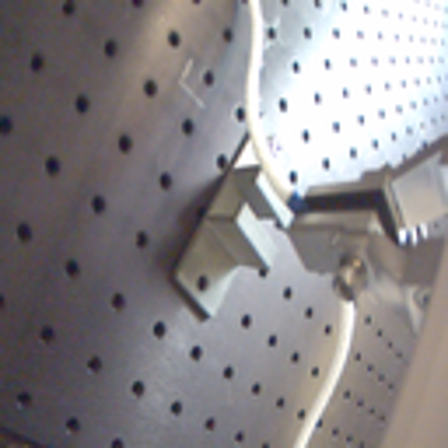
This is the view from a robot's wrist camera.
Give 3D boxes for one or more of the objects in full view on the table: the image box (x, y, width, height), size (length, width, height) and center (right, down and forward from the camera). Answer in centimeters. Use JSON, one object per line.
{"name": "gray metal bracket", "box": [175, 144, 119, 174], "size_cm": [6.5, 3.4, 2.9], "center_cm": [0.9, 0.5, 18.5]}

